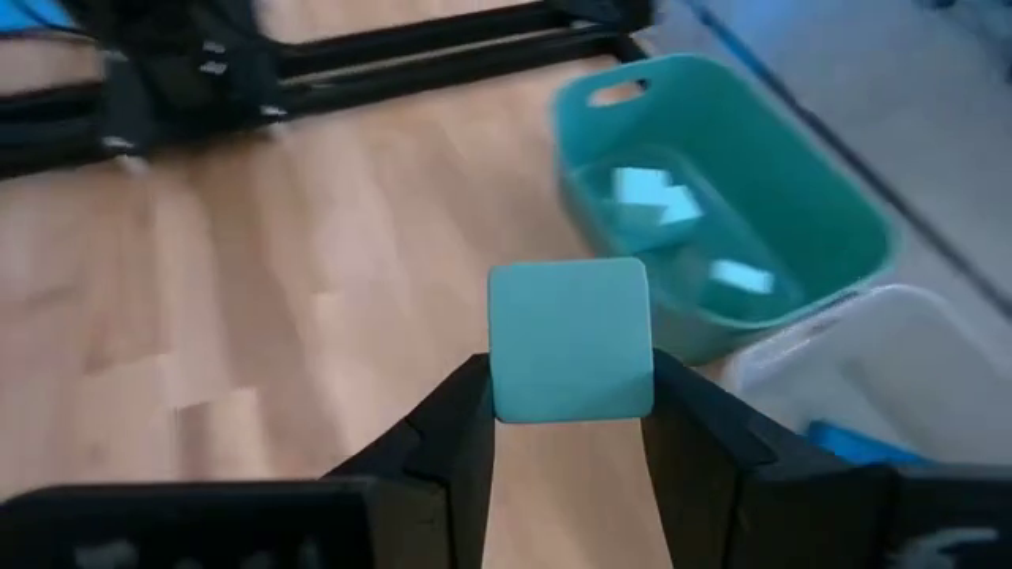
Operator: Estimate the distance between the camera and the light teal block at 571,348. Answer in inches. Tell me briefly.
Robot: Approximately 3.7 inches.
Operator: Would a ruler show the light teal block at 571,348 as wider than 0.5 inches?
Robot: yes
